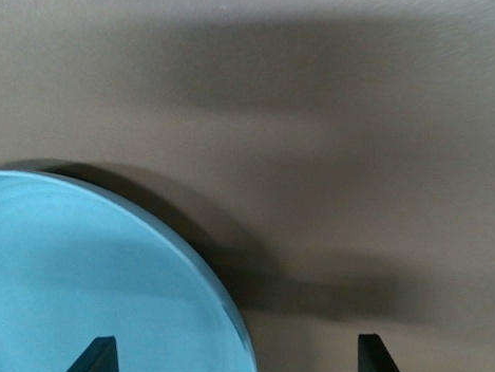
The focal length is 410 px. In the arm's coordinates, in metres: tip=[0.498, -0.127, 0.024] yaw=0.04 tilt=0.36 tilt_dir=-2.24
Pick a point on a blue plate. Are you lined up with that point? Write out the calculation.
Blue plate: at (44, 263)
Where the gripper would land: (259, 291)
Error right in the picture ≈ -0.117 m
Error up in the picture ≈ 0.002 m
Picture right, in the arm's axes = (cos(yaw), sin(yaw)) = (cos(0.04), sin(0.04)) = (0.999, 0.040)
Picture up, in the arm's axes = (-sin(yaw), cos(yaw)) = (-0.040, 0.999)
Move = error right * picture right + error up * picture up = -0.117 * (0.999, 0.040) + 0.002 * (-0.040, 0.999) = (-0.117, -0.003) m
Goal = tip + move = (0.498, -0.127) + (-0.117, -0.003) = (0.381, -0.130) m
Distance to move = sqrt((-0.117)^2 + (-0.003)^2) = 0.117 m
Lined up (within 0.02 m)? 0.117 >= 0.02, so no
